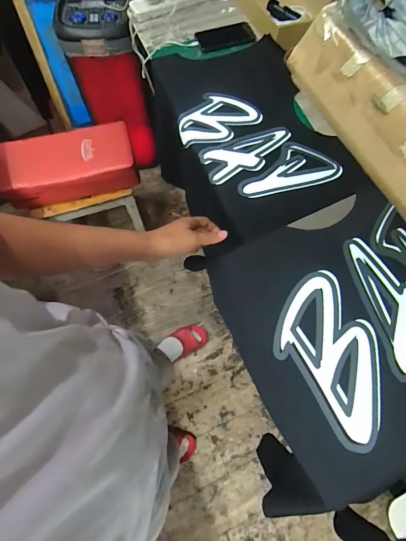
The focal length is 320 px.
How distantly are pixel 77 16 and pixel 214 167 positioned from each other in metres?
0.78

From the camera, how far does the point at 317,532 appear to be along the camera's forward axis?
3.715 ft

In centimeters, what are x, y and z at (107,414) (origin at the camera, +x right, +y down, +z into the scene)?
(-8.1, 12.3, 29.1)

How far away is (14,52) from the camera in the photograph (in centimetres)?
139.0

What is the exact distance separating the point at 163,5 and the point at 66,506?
112.6 cm

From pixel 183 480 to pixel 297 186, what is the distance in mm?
1090

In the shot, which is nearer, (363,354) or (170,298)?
(363,354)

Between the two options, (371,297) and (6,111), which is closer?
(371,297)

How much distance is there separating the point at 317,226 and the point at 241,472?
103.9 centimetres

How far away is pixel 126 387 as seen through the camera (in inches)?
13.25

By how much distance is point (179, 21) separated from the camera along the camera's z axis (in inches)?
35.71

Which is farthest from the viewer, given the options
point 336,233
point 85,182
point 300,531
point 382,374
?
point 300,531

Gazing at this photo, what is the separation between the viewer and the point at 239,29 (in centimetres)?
87.9

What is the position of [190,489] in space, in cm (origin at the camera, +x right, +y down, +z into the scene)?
(-3.8, 77.0, 119.2)

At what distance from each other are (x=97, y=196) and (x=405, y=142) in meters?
1.02

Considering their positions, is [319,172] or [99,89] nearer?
[319,172]

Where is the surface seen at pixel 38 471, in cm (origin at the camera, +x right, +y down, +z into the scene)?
(-10.2, 12.5, 21.7)

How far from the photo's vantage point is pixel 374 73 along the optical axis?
0.20 m

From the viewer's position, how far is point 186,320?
1.42 metres

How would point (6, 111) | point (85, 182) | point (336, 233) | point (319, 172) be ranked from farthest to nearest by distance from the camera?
point (6, 111)
point (85, 182)
point (319, 172)
point (336, 233)

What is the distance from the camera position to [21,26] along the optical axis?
1347mm

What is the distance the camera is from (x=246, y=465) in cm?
121.8

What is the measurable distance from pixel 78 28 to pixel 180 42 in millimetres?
386
